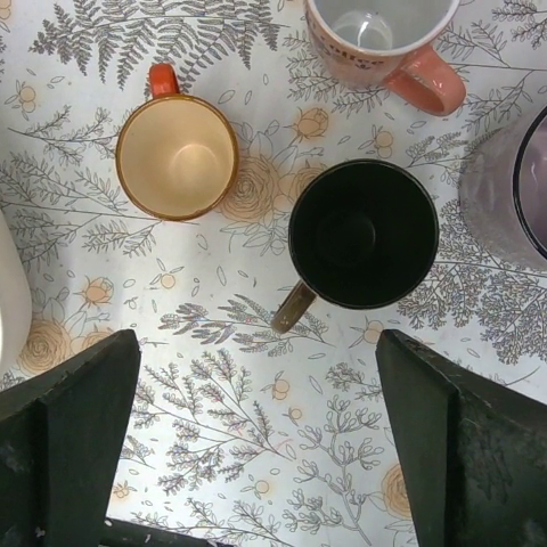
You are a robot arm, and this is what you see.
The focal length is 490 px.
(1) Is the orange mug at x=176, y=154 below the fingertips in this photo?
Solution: No.
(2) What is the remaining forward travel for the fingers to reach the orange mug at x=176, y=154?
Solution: 6.6 in.
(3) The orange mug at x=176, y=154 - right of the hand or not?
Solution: No.
